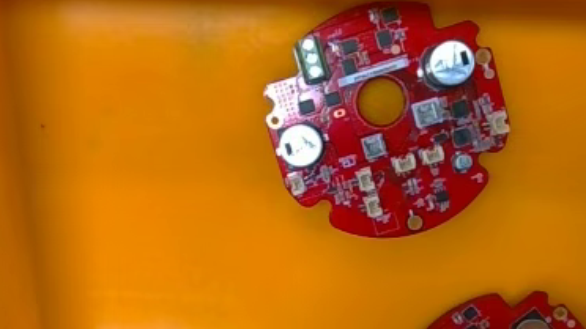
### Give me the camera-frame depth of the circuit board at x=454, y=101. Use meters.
0.239 meters

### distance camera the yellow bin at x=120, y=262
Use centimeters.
27.6 centimeters

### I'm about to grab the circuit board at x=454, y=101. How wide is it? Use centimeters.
9.0 centimeters

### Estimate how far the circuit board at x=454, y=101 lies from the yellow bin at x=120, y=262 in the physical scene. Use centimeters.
15.8 centimeters

